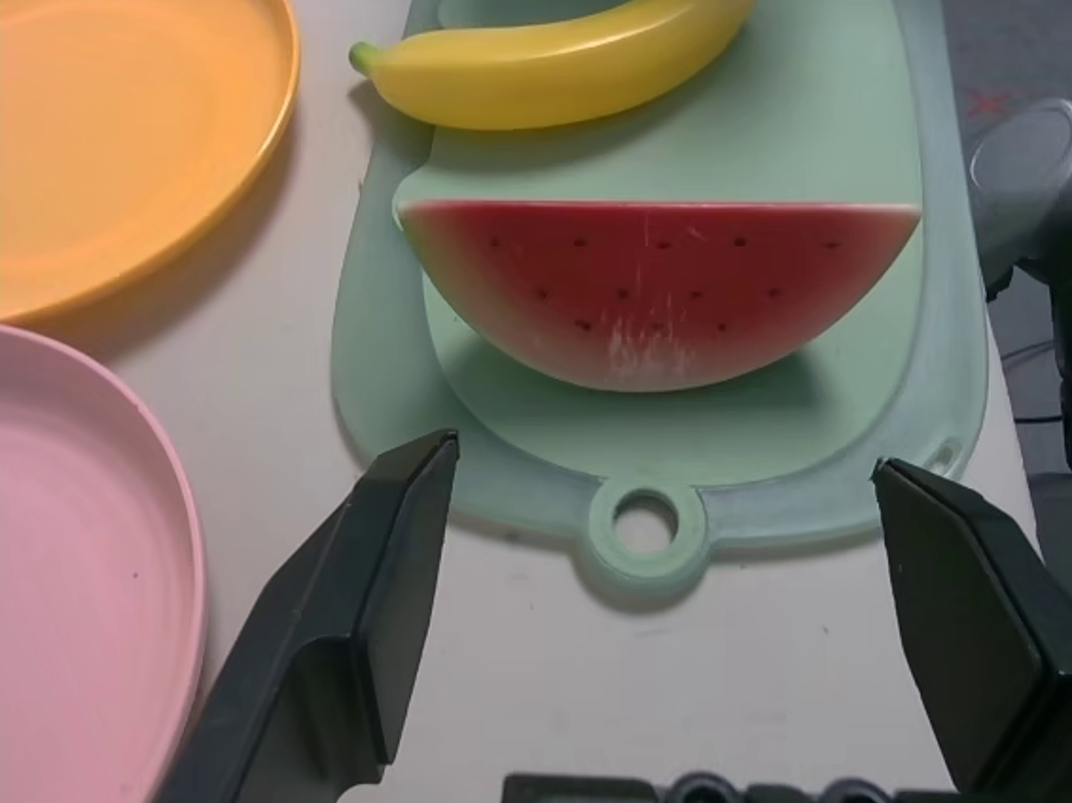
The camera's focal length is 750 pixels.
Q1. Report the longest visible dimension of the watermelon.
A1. 4.4 inches.

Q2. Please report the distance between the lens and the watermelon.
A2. 7.6 inches.

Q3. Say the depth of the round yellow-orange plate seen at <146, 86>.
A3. 11.5 inches.

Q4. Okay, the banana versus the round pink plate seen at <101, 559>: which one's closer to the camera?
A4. The round pink plate.

